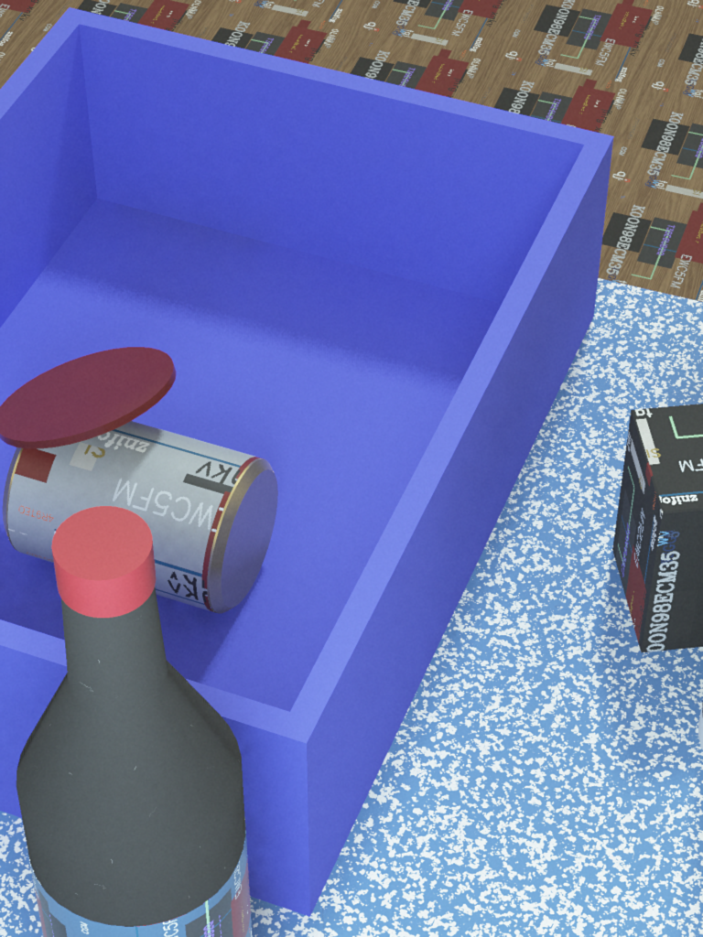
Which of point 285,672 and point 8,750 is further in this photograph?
point 285,672

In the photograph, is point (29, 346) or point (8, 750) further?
point (29, 346)

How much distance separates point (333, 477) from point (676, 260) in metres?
1.354

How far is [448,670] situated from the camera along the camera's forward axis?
1.006 m

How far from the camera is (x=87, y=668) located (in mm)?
678

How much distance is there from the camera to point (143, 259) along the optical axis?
3.939ft

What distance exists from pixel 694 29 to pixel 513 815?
1.881 meters

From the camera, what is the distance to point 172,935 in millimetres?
748

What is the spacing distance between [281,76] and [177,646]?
0.308 meters

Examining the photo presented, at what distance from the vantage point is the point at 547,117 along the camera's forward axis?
100.27 inches

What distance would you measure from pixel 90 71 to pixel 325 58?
4.870 feet

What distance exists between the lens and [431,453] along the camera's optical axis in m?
0.935

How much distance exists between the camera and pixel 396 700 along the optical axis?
3.157 feet

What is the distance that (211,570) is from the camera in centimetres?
97.8

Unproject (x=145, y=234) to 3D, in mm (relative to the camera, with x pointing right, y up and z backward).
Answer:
(-114, 129, -1215)

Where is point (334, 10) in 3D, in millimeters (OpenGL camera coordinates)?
(-21, 562, -2695)

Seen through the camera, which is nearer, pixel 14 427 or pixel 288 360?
pixel 14 427

